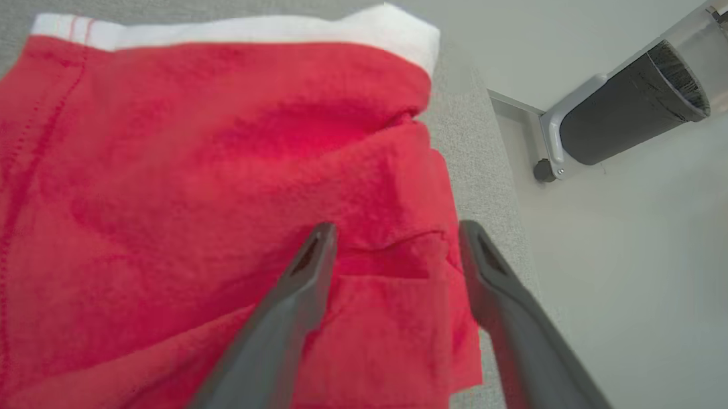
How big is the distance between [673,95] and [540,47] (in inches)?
13.69

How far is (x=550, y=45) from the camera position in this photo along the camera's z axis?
733 mm

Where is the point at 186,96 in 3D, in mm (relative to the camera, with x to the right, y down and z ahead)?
(-62, -38, 119)

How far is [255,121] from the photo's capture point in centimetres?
11.7

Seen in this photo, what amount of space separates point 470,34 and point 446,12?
0.08 metres

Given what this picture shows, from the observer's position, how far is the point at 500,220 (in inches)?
10.47

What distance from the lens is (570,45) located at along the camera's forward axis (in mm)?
731

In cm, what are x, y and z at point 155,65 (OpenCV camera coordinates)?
(-7.6, -5.1, 12.2)

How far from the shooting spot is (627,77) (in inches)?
29.70

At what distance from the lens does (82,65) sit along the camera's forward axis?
0.404 feet

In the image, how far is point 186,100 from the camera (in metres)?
0.12

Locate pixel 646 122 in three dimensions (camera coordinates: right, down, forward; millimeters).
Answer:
(740, -215, 809)

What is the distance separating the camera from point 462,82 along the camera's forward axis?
1.057 feet

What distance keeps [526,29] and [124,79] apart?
0.81 metres

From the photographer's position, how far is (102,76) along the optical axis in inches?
4.79

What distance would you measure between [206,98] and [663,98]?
1027 millimetres
